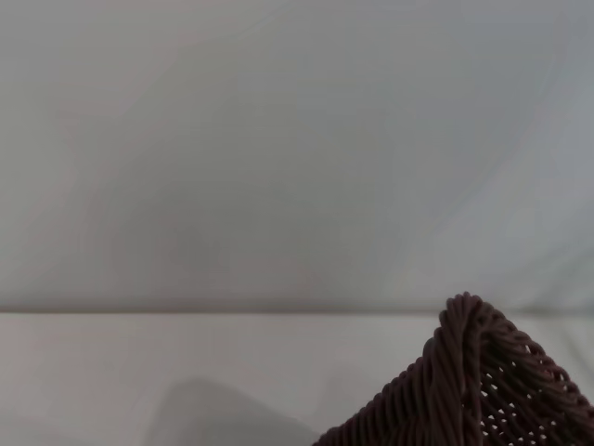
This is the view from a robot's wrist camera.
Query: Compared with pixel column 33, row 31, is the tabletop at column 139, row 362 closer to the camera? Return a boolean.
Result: false
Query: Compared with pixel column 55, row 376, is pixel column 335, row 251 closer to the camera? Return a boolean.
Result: false
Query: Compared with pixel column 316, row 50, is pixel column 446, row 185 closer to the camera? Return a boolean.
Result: false
